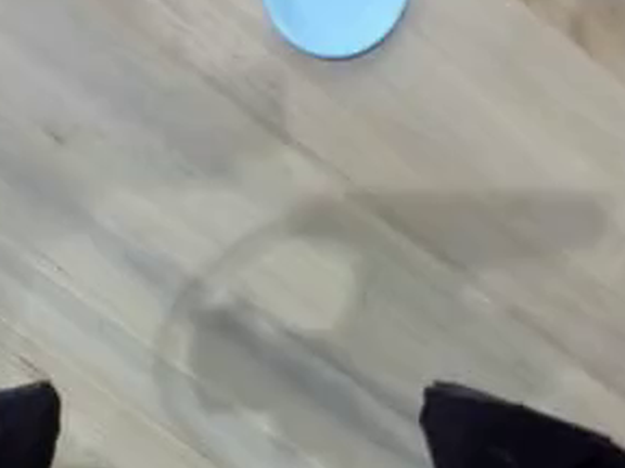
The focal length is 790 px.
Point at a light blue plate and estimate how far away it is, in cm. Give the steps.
Location: (337, 5)
Opposite edges: (268, 16), (400, 16)
Size in pixels = 400 - 268 = 132 px
Physical size: about 7.1 cm
Depth = focal length * physical size / size in pixels = 790 * 7.1 / 132 = 42.5 cm
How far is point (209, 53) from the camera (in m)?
0.444
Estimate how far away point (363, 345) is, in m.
0.481
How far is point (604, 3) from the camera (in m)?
0.428
